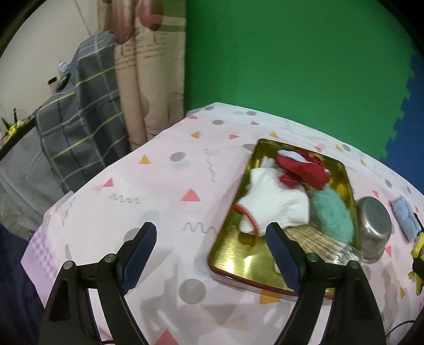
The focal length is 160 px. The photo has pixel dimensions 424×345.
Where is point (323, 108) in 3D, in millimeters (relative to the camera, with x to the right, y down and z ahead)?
(324, -208, 356)

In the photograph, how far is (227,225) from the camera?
0.173 m

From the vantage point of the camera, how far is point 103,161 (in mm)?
561

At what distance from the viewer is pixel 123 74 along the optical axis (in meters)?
0.333

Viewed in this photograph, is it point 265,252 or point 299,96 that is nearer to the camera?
point 265,252

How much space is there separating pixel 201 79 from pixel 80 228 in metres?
0.600

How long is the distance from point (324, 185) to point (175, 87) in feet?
1.755

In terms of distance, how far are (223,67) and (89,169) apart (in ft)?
2.110

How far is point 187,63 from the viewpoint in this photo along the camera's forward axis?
0.519 metres

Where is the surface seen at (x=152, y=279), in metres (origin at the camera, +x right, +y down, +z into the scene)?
(-0.070, 0.118, 0.159)

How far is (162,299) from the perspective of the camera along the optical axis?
14.3cm

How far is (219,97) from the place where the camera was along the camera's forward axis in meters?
0.543

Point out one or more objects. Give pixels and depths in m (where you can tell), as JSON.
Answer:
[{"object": "red cloth", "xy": [302, 169], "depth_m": 0.161}, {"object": "gold tray", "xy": [233, 263], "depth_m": 0.175}, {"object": "white sock", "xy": [276, 204], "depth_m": 0.171}, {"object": "upturned steel bowl", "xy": [375, 226]}, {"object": "light blue cloth", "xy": [406, 215]}, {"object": "pink-patterned counter", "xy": [159, 169], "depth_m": 0.294}]

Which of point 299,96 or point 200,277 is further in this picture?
point 299,96

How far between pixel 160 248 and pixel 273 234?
0.487ft

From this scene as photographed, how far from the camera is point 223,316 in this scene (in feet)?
0.423

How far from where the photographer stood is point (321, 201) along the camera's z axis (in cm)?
15.3
